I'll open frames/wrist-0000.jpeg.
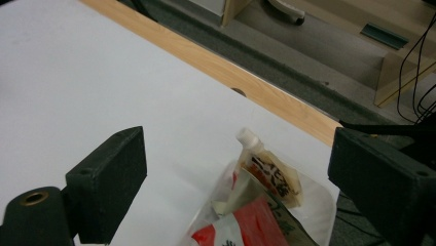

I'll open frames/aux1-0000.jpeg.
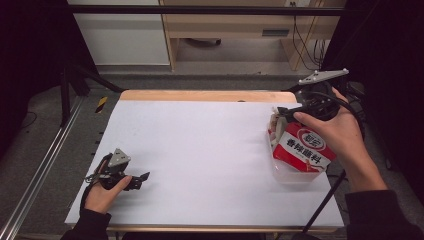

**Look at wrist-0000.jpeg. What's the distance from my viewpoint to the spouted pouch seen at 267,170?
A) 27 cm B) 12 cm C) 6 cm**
A)

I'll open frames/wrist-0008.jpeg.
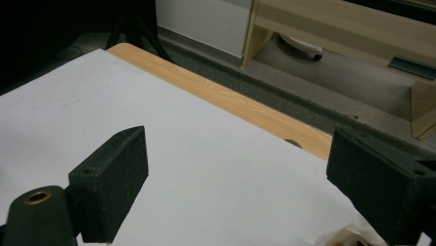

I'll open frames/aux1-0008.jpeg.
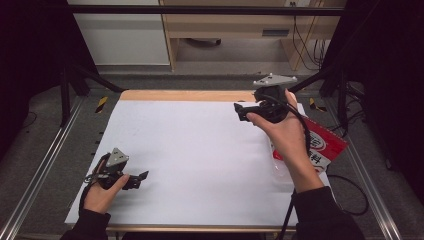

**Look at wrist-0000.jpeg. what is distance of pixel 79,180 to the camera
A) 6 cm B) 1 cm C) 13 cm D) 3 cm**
A)

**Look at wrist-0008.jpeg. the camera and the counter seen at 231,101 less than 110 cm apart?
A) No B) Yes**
B)

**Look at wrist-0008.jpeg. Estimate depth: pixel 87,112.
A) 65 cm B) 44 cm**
B)

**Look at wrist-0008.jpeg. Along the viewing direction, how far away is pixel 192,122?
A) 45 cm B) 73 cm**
A)

